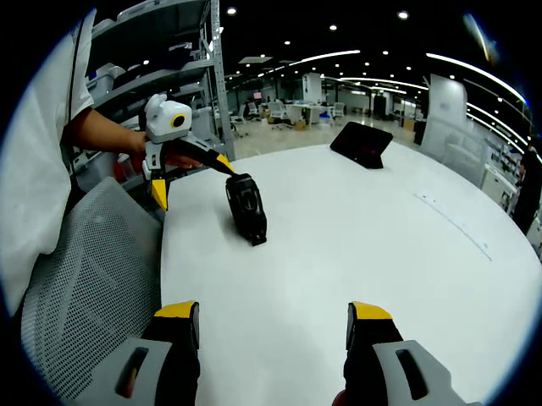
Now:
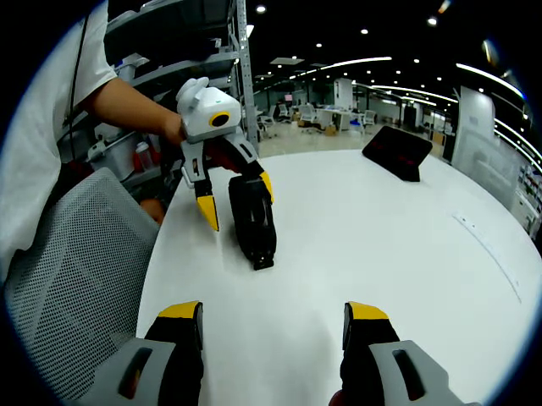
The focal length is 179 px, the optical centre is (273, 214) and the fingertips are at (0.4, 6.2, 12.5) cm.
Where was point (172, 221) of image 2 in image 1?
[175, 221]
